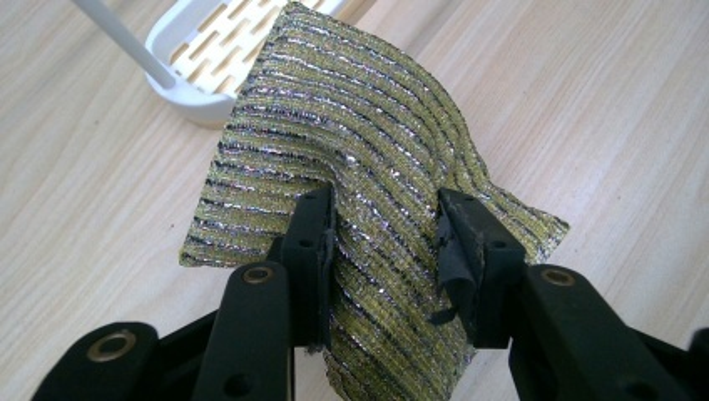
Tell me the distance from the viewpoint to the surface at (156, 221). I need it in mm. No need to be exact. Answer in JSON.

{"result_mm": 188}

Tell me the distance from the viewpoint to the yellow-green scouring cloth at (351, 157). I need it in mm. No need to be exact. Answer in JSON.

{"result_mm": 103}

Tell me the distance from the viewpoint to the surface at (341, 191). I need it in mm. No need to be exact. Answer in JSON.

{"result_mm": 103}

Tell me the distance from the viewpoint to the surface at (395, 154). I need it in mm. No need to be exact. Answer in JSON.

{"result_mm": 106}

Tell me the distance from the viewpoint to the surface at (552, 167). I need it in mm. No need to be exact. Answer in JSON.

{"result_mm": 183}

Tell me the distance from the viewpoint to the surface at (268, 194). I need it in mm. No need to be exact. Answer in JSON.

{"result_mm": 112}

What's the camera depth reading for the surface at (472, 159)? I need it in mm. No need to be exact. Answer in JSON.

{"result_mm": 125}

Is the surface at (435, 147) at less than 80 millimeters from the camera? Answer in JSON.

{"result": false}

